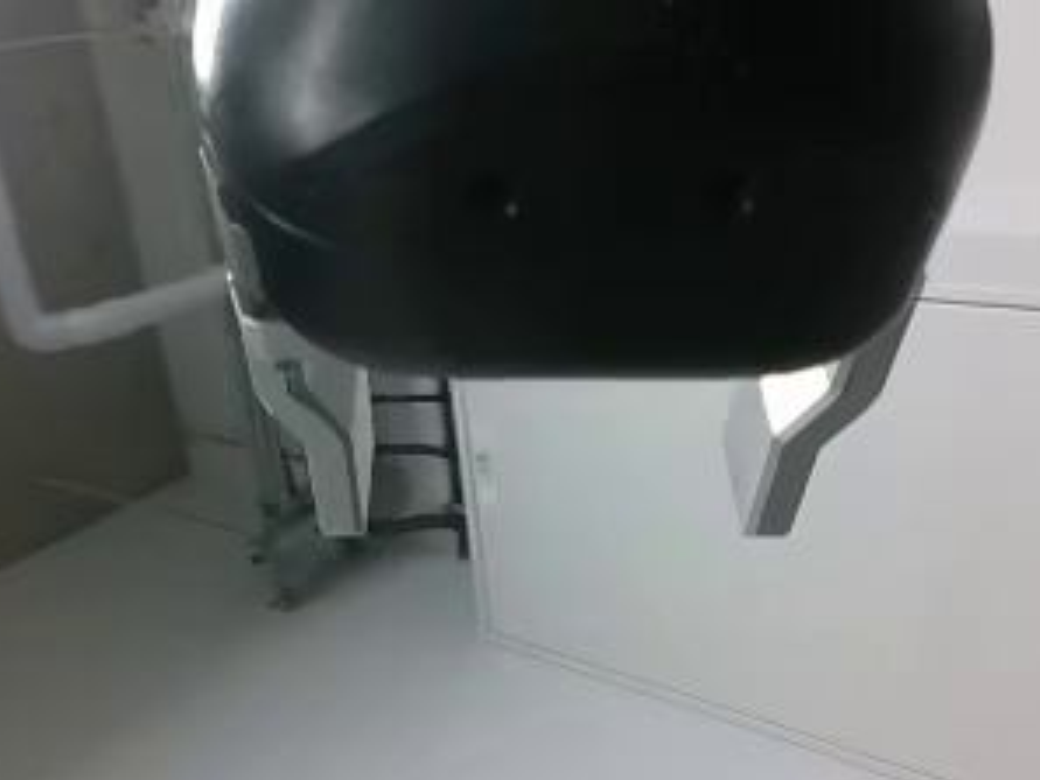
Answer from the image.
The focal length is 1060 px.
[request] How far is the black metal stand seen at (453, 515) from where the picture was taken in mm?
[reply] Approx. 2133 mm
